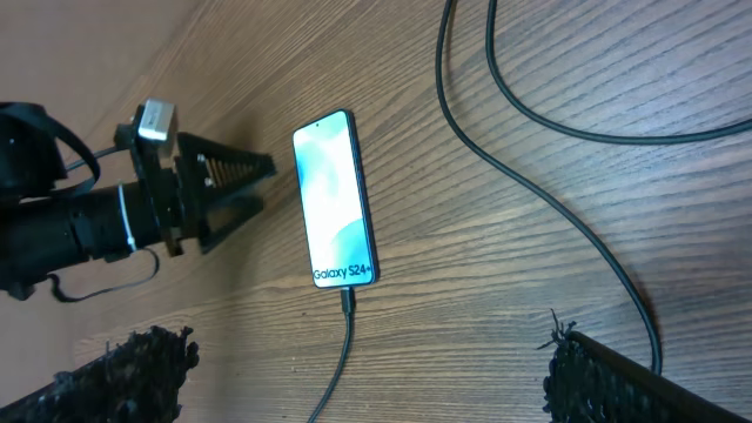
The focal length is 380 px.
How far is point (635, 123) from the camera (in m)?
0.224
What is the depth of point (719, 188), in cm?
20.3
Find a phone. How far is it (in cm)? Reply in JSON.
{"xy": [324, 141], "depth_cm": 35.9}
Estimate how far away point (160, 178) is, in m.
0.306
